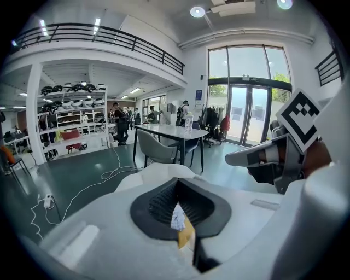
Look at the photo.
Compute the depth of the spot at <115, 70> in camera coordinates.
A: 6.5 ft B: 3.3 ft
A
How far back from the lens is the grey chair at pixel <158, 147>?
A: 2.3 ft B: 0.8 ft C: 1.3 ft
A
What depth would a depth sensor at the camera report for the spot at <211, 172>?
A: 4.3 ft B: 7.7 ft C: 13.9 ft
A
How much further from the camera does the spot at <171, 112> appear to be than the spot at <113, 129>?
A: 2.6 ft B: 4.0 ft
B
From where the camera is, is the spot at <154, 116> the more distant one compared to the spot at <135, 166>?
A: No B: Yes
B
